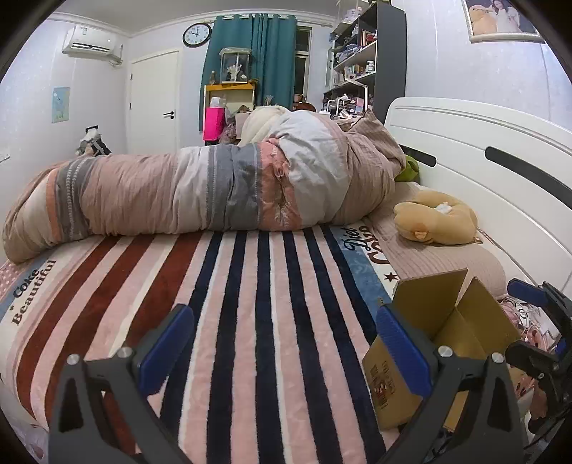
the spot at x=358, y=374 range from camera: 295 millimetres
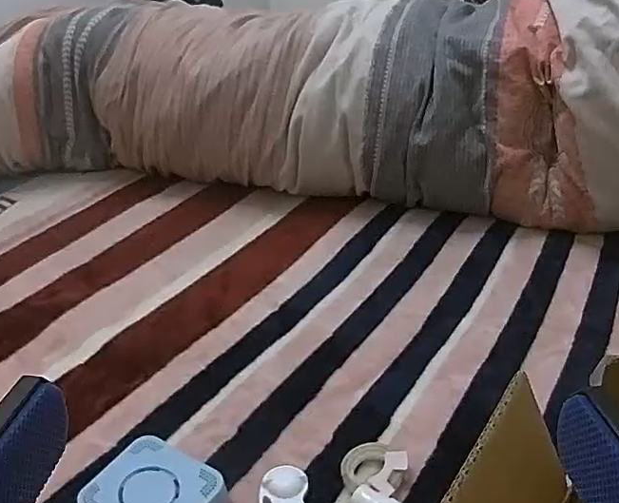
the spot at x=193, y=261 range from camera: 669 millimetres
